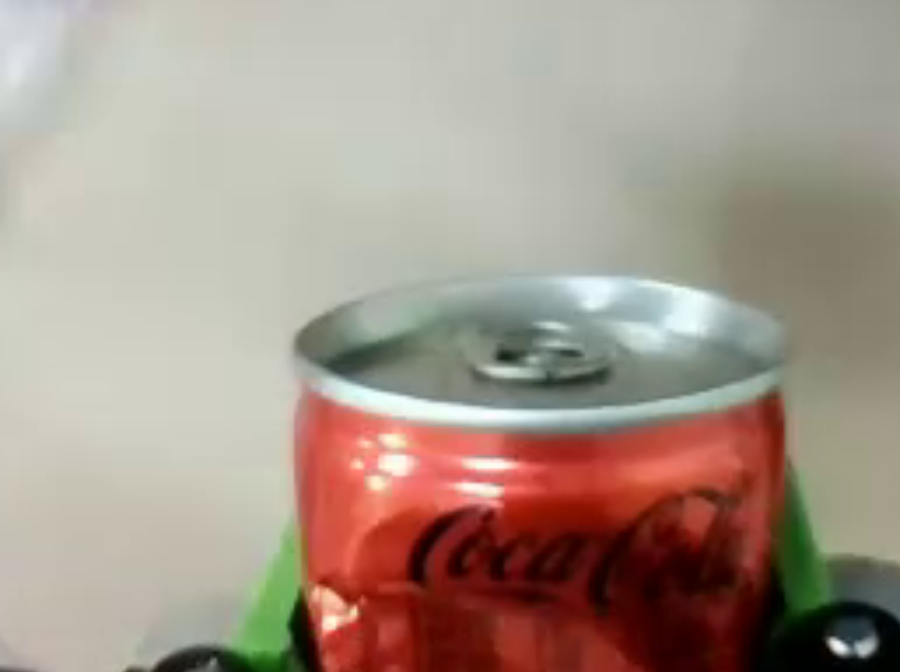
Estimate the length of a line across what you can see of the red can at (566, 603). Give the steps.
True size ≈ 4.4 cm
Edges: (302, 603), (768, 603)
Size in pixels = 768 − 302 = 466 px
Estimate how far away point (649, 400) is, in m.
0.110
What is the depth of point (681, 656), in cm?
11.0
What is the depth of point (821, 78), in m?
0.218
